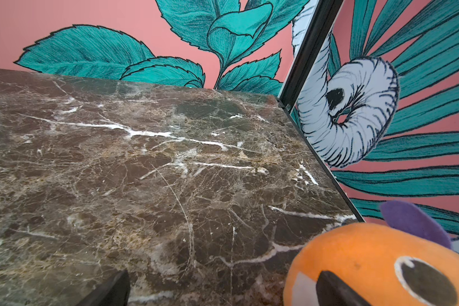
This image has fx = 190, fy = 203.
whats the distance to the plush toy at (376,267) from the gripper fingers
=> 8.6 centimeters
